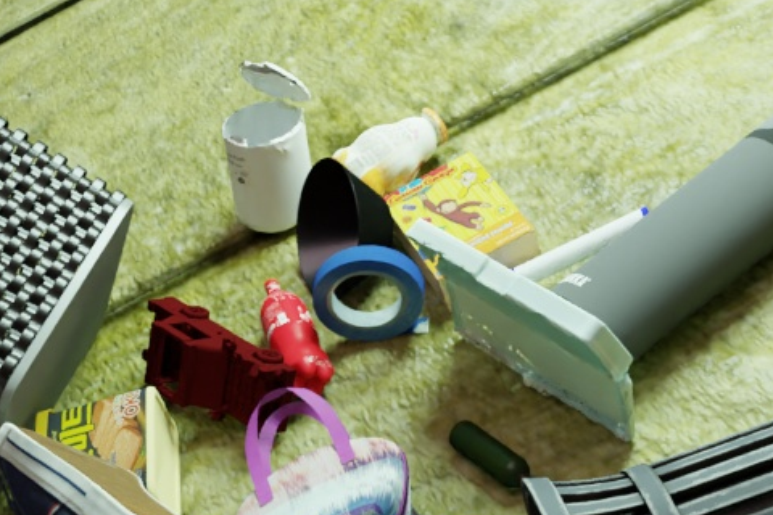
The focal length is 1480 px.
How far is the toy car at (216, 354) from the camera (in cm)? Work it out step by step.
Edges: (150, 300), (291, 385)
Physical size: about 13.6 cm
Size in pixels = sqrt((291 - 150)^2 + (385 - 300)^2) = 165 px
Distance = focal length * physical size / size in pixels = 1480 * 13.6 / 165 = 122.0 cm
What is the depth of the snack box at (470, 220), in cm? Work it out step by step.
Edges: (432, 312), (541, 247)
Physical size: about 10.7 cm
Size in pixels = sqrt((541 - 432)^2 + (312 - 247)^2) = 127 px
Distance = focal length * physical size / size in pixels = 1480 * 10.7 / 127 = 124.7 cm
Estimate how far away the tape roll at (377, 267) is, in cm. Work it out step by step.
Edges: (310, 290), (425, 290)
Physical size: about 9.5 cm
Size in pixels = 425 - 310 = 115 px
Distance = focal length * physical size / size in pixels = 1480 * 9.5 / 115 = 122.3 cm
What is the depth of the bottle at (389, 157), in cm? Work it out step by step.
Edges: (357, 177), (440, 116)
Physical size: about 9.2 cm
Size in pixels = sqrt((440 - 357)^2 + (177 - 116)^2) = 103 px
Distance = focal length * physical size / size in pixels = 1480 * 9.2 / 103 = 132.2 cm
